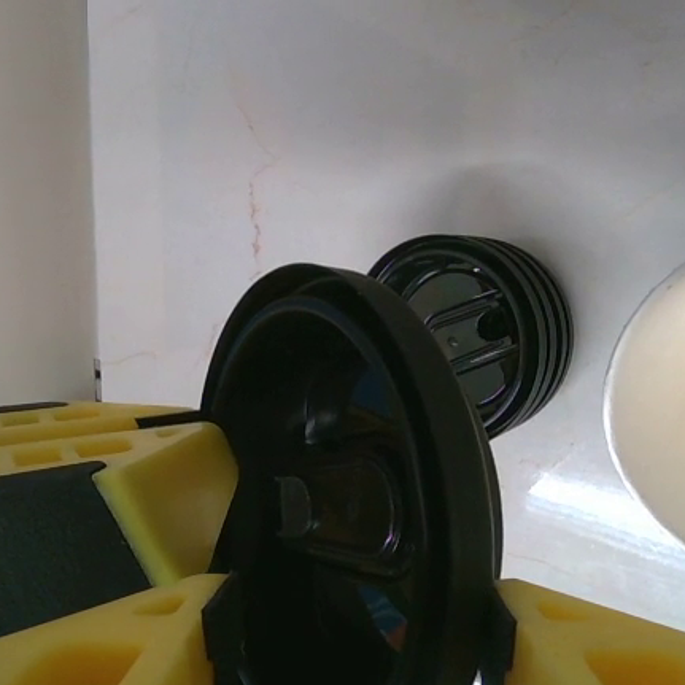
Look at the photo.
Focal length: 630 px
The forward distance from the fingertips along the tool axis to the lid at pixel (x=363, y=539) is 3.0 centimeters.
